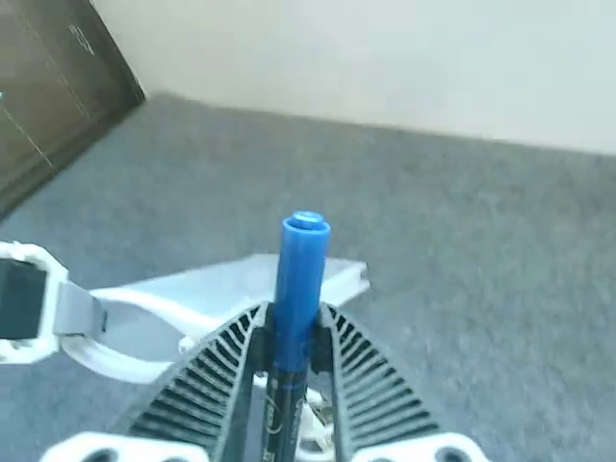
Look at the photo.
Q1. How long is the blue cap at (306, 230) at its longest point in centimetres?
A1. Roughly 4.7 cm.

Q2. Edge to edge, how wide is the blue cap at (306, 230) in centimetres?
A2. Roughly 1.3 cm.

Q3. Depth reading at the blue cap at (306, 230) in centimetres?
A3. Roughly 11.7 cm.

